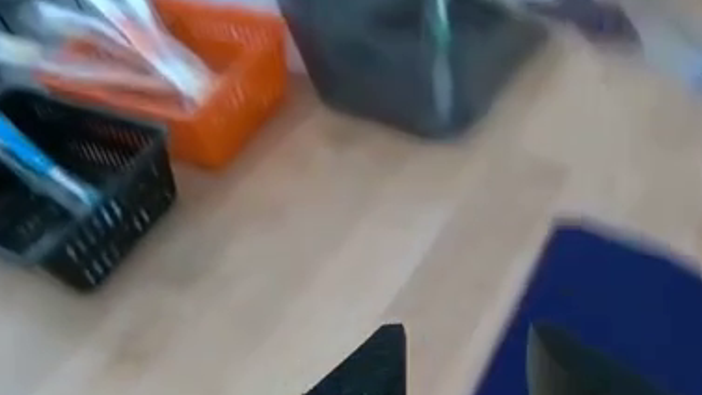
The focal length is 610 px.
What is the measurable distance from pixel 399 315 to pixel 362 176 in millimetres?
110

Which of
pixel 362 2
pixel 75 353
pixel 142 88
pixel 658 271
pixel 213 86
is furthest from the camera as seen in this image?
pixel 362 2

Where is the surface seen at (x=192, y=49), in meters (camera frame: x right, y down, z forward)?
(-0.122, -0.114, 0.490)

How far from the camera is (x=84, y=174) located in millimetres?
445

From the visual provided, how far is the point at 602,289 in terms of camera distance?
0.962ft

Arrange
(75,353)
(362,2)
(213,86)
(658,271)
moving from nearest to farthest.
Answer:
(658,271) → (75,353) → (213,86) → (362,2)

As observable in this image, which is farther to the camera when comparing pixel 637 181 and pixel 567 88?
pixel 567 88

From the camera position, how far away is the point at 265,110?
441 millimetres

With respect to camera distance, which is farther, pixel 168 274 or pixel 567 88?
pixel 567 88

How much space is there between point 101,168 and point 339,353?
0.772ft

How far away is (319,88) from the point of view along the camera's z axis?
16.90 inches

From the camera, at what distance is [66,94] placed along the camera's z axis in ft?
1.38

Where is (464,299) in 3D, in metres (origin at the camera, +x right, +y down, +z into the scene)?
(0.059, 0.053, 0.308)

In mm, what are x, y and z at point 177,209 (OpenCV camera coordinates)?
(-110, 9, 399)

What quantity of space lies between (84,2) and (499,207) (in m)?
0.34

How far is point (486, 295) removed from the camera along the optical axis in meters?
0.31

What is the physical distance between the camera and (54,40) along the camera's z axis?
0.46 meters

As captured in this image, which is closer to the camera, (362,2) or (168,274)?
(168,274)

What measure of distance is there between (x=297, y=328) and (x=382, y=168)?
12.3cm

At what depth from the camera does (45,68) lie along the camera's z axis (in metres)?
0.43

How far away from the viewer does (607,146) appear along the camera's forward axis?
36.3cm

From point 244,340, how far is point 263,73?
19.1cm

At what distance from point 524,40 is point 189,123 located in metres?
0.23
